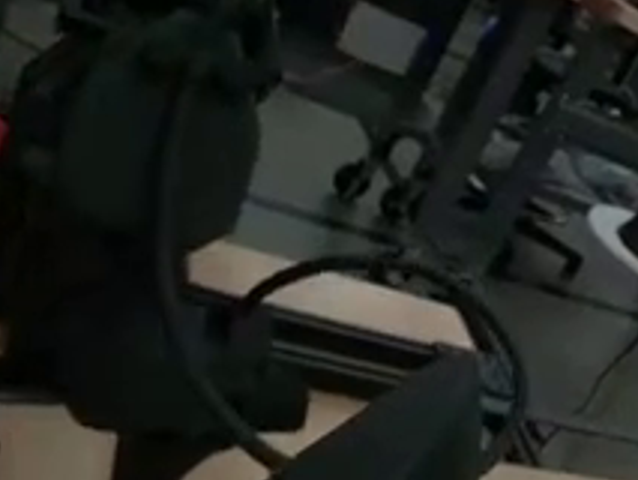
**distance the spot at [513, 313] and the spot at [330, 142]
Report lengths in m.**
0.97

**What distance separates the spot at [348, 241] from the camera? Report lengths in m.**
2.85

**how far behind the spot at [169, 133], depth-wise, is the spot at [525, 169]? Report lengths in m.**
2.25

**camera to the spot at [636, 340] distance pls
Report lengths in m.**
2.91

